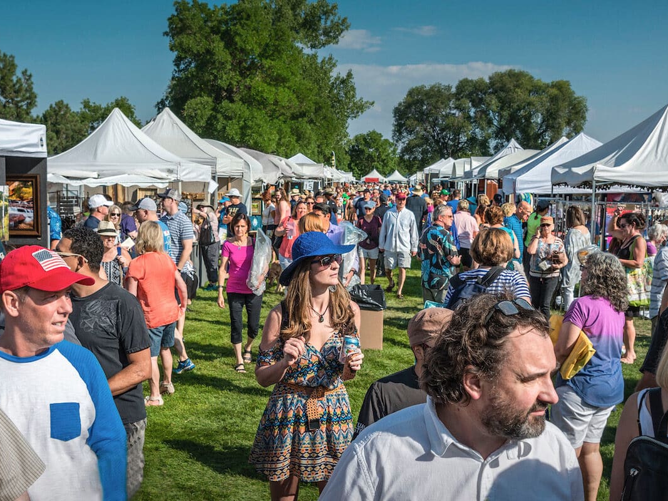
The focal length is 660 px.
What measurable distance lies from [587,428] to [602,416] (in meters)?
0.14

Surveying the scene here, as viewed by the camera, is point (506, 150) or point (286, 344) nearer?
point (286, 344)

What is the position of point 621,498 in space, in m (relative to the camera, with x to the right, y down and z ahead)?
(1.10, 0.95, 2.58)

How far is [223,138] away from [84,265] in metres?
35.1

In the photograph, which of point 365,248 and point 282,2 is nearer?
point 365,248

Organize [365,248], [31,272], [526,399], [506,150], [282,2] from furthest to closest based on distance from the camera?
[282,2]
[506,150]
[365,248]
[31,272]
[526,399]

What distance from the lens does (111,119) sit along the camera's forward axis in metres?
14.0

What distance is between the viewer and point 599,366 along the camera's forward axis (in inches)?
174

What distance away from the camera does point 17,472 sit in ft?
7.06

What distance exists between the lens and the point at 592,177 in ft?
36.6

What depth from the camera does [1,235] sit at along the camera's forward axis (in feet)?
22.3

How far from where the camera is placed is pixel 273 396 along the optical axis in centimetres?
378

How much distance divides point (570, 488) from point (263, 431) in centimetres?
215

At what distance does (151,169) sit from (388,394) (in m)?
11.0

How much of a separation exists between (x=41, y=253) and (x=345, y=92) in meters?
59.2

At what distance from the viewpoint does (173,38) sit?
39689 millimetres

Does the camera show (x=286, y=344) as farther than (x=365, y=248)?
No

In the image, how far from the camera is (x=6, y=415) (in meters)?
2.18

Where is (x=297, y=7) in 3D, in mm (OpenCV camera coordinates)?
(-2856, -19020, 51932)

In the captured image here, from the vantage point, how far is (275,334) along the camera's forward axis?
12.4 ft

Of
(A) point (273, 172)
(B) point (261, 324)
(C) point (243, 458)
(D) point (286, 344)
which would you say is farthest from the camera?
(A) point (273, 172)

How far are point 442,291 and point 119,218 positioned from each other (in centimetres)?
567

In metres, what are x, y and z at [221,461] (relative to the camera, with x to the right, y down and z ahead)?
(-0.94, 1.77, 5.55)
